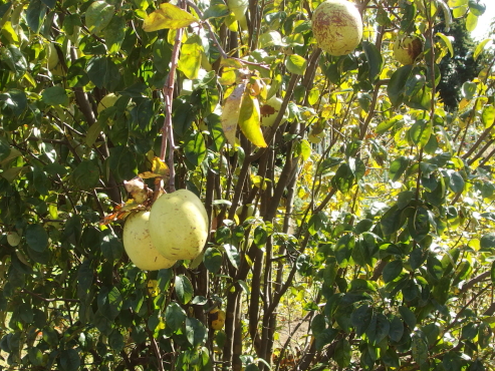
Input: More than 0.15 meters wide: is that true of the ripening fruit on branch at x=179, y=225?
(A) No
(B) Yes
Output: A
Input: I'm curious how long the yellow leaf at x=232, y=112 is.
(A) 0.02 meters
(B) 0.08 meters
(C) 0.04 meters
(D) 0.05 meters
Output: B
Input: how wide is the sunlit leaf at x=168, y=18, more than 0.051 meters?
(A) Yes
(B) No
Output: B
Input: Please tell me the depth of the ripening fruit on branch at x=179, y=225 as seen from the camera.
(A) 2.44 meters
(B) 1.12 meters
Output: B
